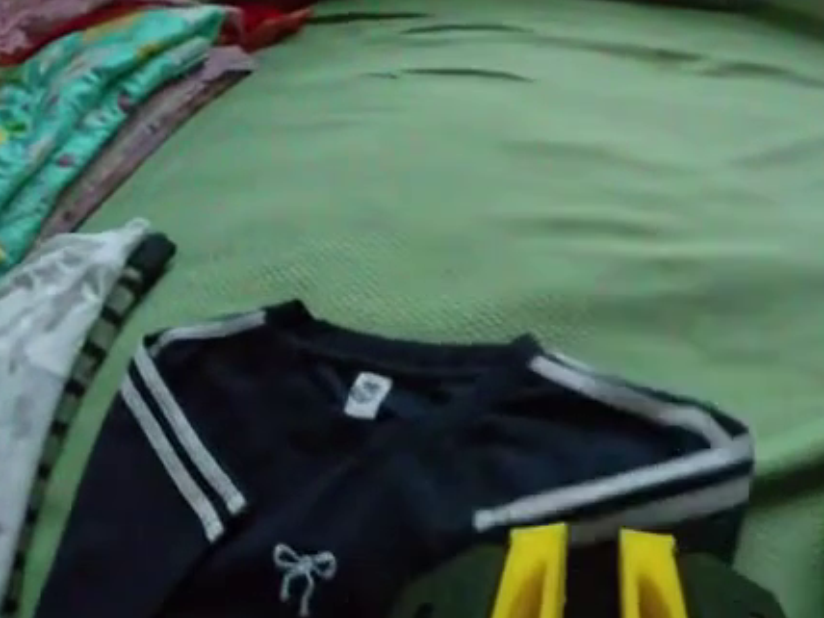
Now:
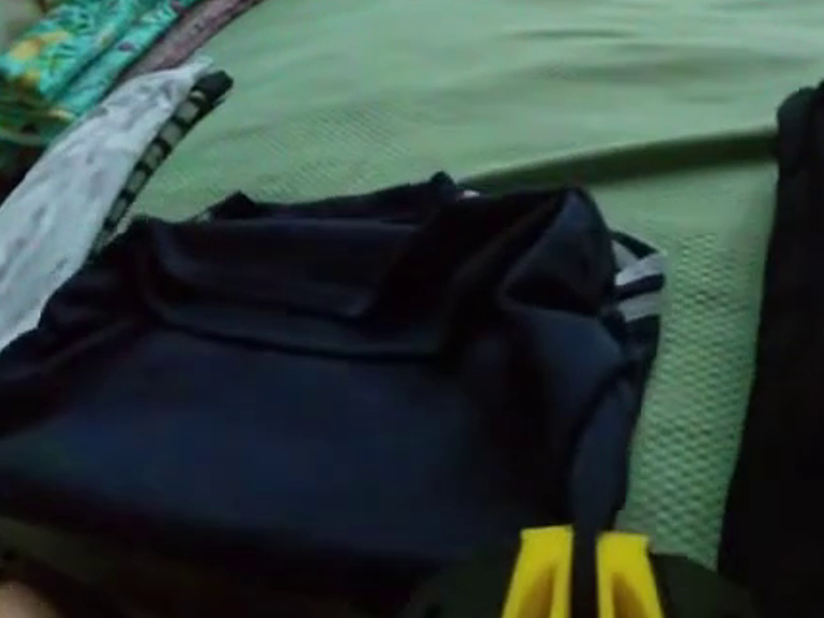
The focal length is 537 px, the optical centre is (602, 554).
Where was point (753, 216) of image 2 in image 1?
[800, 595]
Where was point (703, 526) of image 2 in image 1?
out of view
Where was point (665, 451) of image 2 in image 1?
out of view
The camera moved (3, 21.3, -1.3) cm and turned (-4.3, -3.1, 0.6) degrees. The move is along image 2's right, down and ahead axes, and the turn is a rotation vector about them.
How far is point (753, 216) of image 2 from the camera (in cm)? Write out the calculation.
Match in image 1: (800, 595)
Lens distortion: too large to triangulate
Depth ≈ 29.5 cm
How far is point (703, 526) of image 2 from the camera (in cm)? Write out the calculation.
Match in image 1: out of view, so can't triangulate
Depth ≈ 24.0 cm
